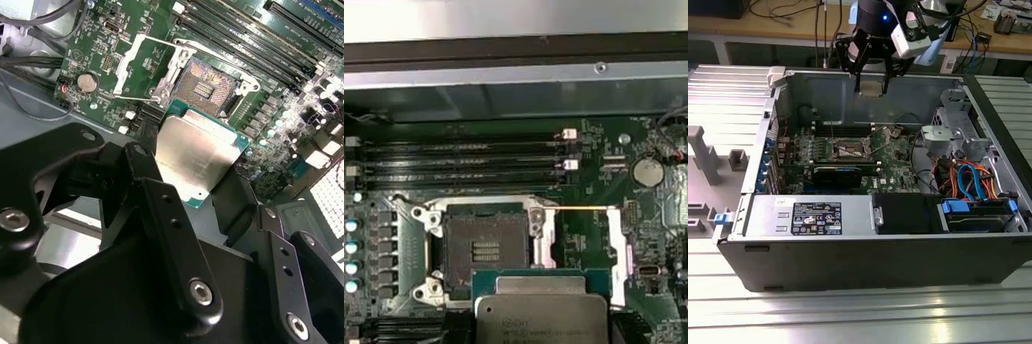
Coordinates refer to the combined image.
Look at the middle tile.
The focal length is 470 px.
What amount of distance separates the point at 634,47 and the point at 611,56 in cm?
1.0

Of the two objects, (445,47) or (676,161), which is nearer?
(445,47)

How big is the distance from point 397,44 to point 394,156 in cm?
15.7

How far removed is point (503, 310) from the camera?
15.3 centimetres

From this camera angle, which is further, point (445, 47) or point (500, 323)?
point (445, 47)

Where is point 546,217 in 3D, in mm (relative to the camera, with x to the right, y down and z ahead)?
(21, 30, 322)

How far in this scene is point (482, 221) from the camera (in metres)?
0.327

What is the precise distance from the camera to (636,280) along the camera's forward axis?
0.326 m

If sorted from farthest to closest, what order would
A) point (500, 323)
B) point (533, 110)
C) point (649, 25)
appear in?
point (649, 25), point (533, 110), point (500, 323)

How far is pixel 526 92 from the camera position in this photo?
0.258m

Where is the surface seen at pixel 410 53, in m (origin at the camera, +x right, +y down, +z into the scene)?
(-0.042, -0.047, 0.182)

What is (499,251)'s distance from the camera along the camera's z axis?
12.80 inches

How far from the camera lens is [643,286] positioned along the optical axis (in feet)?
1.069

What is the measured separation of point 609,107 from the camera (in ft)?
1.006

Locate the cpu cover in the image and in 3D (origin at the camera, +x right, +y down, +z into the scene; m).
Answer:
(614, 260), at (0.068, 0.060, 0.327)

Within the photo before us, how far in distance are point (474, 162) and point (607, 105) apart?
0.326ft

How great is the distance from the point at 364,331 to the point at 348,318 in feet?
0.053

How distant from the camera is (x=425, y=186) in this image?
329 mm
